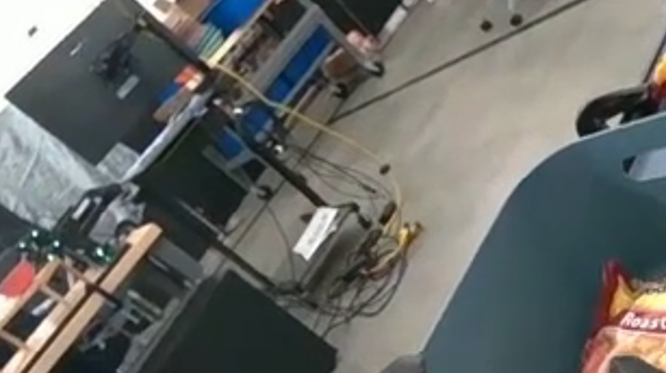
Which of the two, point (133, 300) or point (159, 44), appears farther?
point (159, 44)

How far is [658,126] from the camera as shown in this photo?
389 mm

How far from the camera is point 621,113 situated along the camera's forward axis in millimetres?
634

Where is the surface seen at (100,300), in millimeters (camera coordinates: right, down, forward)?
(-840, 428, 2738)

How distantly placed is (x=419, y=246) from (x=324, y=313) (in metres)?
0.584

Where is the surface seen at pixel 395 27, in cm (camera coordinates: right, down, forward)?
(56.6, -136.5, 623.6)

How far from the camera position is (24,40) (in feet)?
15.005

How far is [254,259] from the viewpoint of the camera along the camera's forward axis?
426.4cm

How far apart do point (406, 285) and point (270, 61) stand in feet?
9.338

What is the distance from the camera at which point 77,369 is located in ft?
9.655

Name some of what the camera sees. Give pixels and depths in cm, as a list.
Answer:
- tub [547,309]: 44.8 cm

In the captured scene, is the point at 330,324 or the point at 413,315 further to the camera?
the point at 330,324

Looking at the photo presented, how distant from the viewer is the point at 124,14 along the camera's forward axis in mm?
3282

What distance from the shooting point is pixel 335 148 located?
15.347 ft

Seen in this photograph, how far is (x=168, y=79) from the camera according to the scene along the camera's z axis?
3338 mm

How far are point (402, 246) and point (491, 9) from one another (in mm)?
2147

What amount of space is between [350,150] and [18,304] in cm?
226.2
